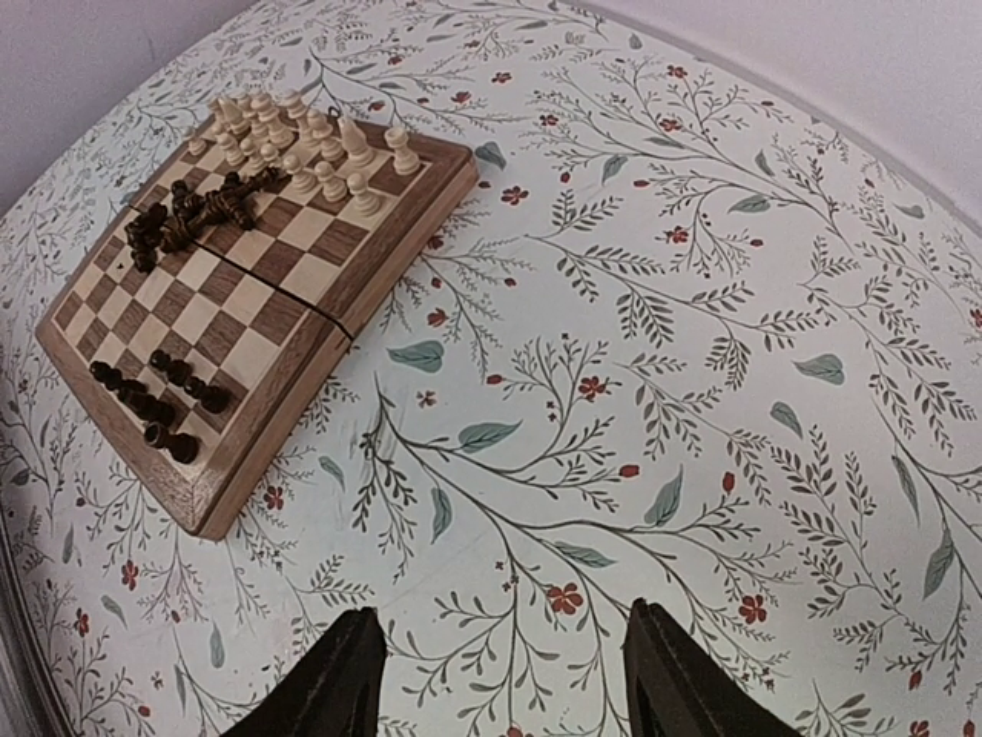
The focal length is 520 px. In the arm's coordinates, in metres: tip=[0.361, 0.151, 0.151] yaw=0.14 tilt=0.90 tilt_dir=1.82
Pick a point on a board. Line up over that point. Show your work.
Board: pixel (261, 306)
Going straight down, the gripper lands at: (541, 614)
Offset right in the picture ≈ -0.155 m
Offset up in the picture ≈ 0.167 m
Picture right, in the arm's axes = (cos(yaw), sin(yaw)) = (cos(0.14), sin(0.14)) = (0.990, 0.140)
Picture up, in the arm's axes = (-sin(yaw), cos(yaw)) = (-0.140, 0.990)
Move = offset right × picture right + offset up × picture up = -0.155 × (0.990, 0.140) + 0.167 × (-0.140, 0.990) = (-0.177, 0.144) m
Target = tip + move = (0.361, 0.151) + (-0.177, 0.144) = (0.184, 0.295) m
Distance to move = √((-0.177)² + 0.144²) = 0.228 m
Lined up before the move (within 0.02 m)? 0.228 ≥ 0.02, so no
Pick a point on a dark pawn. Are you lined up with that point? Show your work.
Dark pawn: pixel (181, 446)
Going straight down, the gripper lands at: (541, 614)
Offset right in the picture ≈ -0.187 m
Offset up in the picture ≈ 0.078 m
Picture right, in the arm's axes = (cos(yaw), sin(yaw)) = (cos(0.14), sin(0.14)) = (0.990, 0.140)
Picture up, in the arm's axes = (-sin(yaw), cos(yaw)) = (-0.140, 0.990)
Move = offset right × picture right + offset up × picture up = -0.187 × (0.990, 0.140) + 0.078 × (-0.140, 0.990) = (-0.196, 0.051) m
Target = tip + move = (0.361, 0.151) + (-0.196, 0.051) = (0.165, 0.202) m
Distance to move = √((-0.196)² + 0.051²) = 0.203 m
Lined up (within 0.02 m)? 0.203 ≥ 0.02, so no
